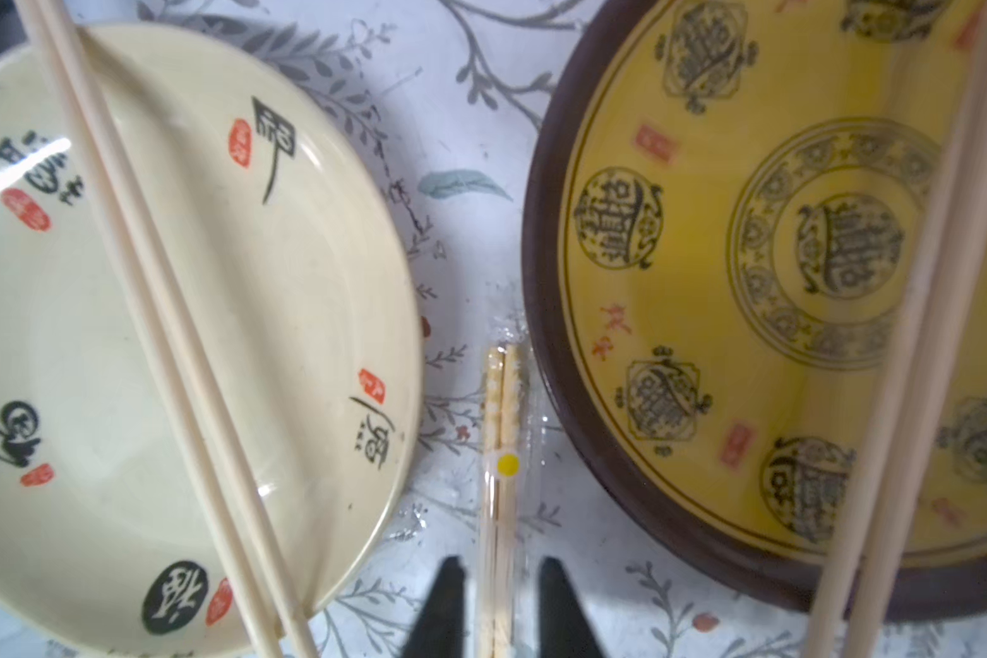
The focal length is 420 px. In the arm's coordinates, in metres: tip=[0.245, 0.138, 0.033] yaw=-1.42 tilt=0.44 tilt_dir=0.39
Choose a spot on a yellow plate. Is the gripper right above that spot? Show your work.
Yellow plate: at (747, 125)
Where the gripper would land: (512, 537)
Error right in the image ≈ 0.057 m
Error up in the image ≈ 0.100 m
Image right, in the arm's axes = (cos(yaw), sin(yaw)) = (cos(-1.42), sin(-1.42)) = (0.150, -0.989)
Image up, in the arm's axes = (-sin(yaw), cos(yaw)) = (0.989, 0.150)
Move = error right × image right + error up × image up = 0.057 × (0.150, -0.989) + 0.100 × (0.989, 0.150) = (0.107, -0.041) m
Goal = tip + move = (0.245, 0.138) + (0.107, -0.041) = (0.352, 0.097) m
Length of the move = √(0.107² + (-0.041)²) = 0.115 m
Lined up (within 0.02 m)? 0.115 ≥ 0.02, so no
